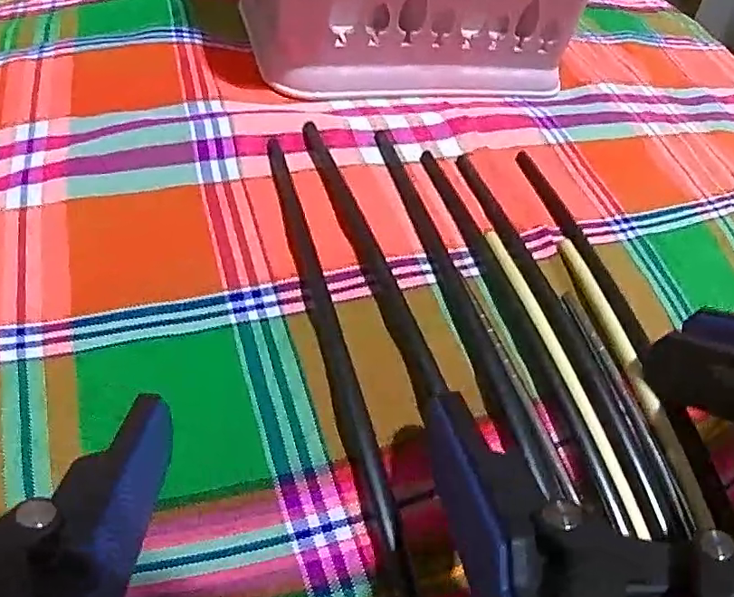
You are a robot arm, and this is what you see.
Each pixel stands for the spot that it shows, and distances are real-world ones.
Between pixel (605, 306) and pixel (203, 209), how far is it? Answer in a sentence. The segment joining pixel (203, 209) and pixel (605, 306) has a length of 129 millimeters.
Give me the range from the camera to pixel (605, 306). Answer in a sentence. Seen from the camera, pixel (605, 306) lies at a depth of 166 millimeters.
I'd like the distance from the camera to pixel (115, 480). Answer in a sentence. In this image, the depth of pixel (115, 480) is roughly 82 millimeters.
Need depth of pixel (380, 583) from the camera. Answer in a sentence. From the look of it, pixel (380, 583) is 112 millimeters from the camera.
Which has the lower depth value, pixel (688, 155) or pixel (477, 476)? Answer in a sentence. In the depth comparison of pixel (688, 155) and pixel (477, 476), the closer one is pixel (477, 476).
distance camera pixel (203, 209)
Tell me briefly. The distance between the lens and pixel (203, 209) is 161 millimeters.
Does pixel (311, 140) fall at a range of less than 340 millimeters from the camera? yep
